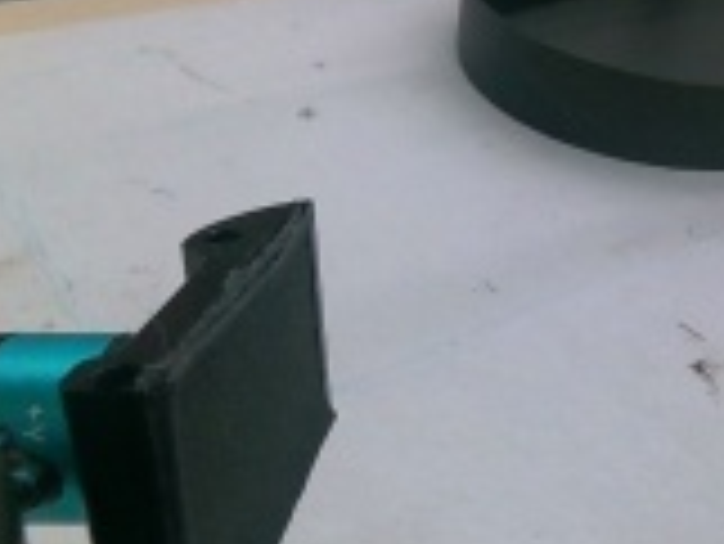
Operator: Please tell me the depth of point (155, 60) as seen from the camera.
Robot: 34.7cm
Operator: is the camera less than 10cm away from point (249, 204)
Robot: no
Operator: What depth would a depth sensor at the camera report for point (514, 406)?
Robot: 21.8cm
